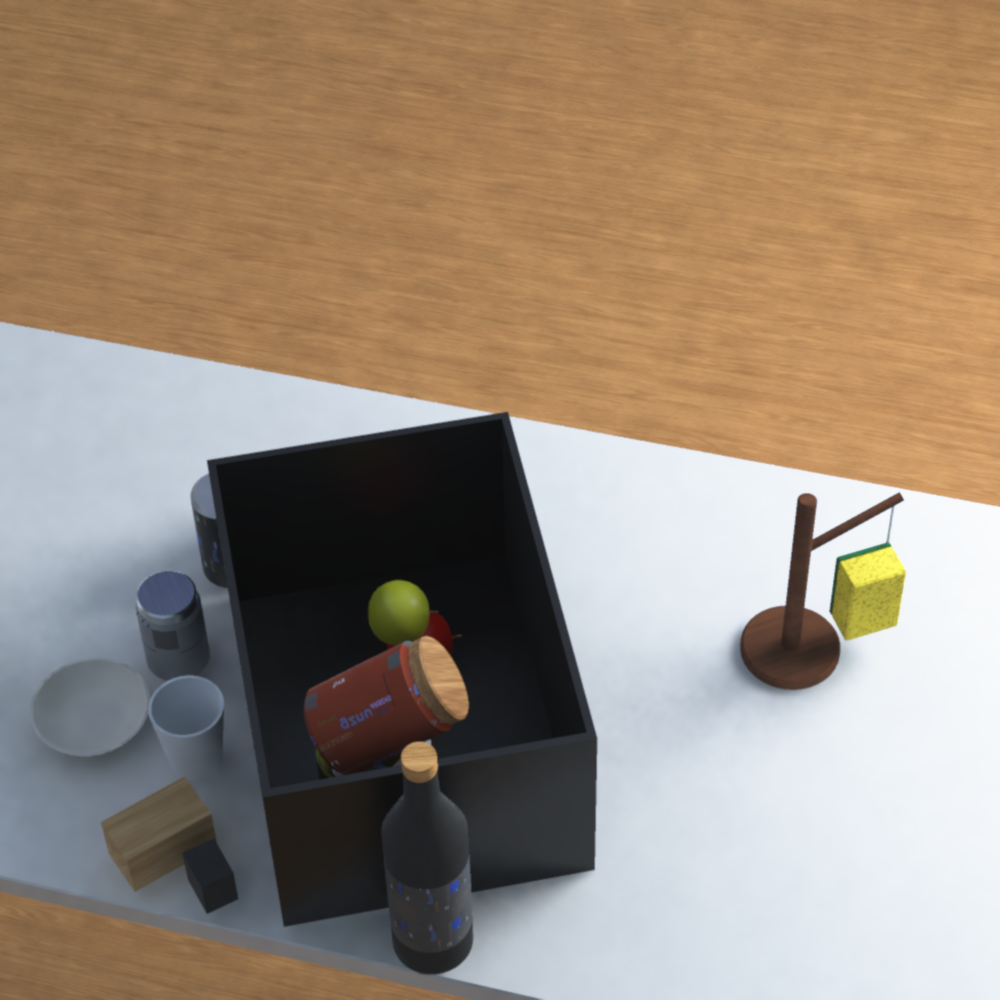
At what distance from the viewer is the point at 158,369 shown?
9.272ft

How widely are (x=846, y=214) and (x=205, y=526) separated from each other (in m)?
1.858

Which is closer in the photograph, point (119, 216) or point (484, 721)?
point (484, 721)

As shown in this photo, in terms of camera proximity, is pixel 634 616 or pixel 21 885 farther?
pixel 634 616

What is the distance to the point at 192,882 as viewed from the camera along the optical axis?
237.2cm

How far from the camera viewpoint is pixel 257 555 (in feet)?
8.388

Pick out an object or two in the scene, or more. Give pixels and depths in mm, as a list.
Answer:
- block (210, 876): 2340 mm
- jar (172, 625): 2474 mm

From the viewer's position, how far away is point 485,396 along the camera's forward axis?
3867mm

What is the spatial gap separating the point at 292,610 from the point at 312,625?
0.096 ft

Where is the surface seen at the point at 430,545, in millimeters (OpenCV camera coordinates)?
(-72, 47, 2600)

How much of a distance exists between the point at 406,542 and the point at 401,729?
38.5 centimetres

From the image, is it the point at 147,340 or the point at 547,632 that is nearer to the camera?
the point at 547,632

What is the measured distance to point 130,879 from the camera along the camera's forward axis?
2.374 meters

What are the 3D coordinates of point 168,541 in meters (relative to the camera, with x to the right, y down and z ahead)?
(-0.352, 0.044, 2.664)

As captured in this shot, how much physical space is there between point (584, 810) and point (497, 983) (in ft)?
0.589

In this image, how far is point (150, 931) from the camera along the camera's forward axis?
3268 mm

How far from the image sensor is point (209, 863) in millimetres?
2349

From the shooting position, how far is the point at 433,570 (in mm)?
2628
